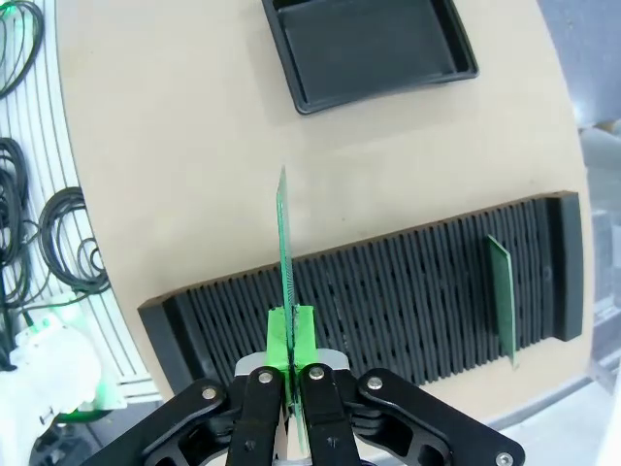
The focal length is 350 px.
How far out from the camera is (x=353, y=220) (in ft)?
1.156

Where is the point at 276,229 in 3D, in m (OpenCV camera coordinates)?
(-0.036, -0.012, 0.354)

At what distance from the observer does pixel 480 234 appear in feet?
1.096

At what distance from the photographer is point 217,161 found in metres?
0.342

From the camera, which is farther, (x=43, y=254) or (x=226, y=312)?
(x=43, y=254)

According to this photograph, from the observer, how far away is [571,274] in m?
0.317

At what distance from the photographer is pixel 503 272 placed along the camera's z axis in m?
0.295

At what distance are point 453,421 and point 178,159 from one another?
34.0 centimetres

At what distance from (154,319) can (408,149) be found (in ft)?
1.006

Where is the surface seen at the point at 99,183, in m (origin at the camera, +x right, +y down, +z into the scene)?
(-0.237, -0.064, 0.343)

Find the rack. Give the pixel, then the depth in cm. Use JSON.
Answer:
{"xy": [388, 292], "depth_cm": 34.6}

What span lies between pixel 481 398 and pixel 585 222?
26.5 centimetres

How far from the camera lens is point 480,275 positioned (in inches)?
13.43

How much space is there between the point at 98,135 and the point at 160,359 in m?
0.255

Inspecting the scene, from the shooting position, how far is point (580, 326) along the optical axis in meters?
0.328

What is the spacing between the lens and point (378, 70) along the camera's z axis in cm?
32.1

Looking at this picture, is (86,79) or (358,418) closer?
(358,418)

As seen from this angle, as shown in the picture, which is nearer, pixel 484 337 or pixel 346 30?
pixel 346 30
